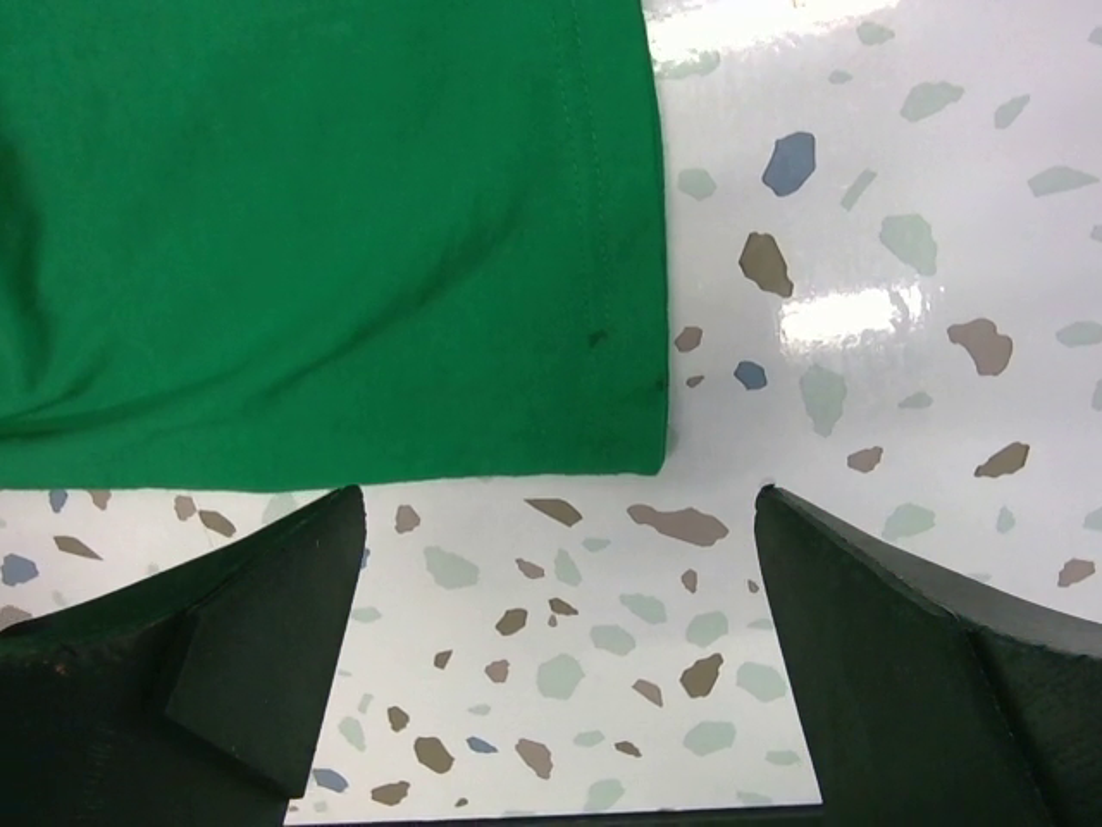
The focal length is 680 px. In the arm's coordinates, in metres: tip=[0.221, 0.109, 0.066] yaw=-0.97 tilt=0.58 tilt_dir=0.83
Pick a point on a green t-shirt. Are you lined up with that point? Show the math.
Green t-shirt: pixel (328, 242)
Spot straight below the gripper: (589, 425)
Offset right in the picture: about -0.075 m
Offset up in the picture: about 0.054 m
Picture right, in the arm's axes = (cos(yaw), sin(yaw)) = (cos(-0.97), sin(-0.97)) = (0.565, -0.825)
Picture up, in the arm's axes = (-sin(yaw), cos(yaw)) = (0.825, 0.565)
Move = offset right * picture right + offset up * picture up = -0.075 * (0.565, -0.825) + 0.054 * (0.825, 0.565) = (0.002, 0.092) m
Target = tip + move = (0.221, 0.109) + (0.002, 0.092) = (0.223, 0.201) m
Length of the move = sqrt(0.002^2 + 0.092^2) = 0.092 m
Lined up (within 0.02 m)? 0.092 >= 0.02, so no
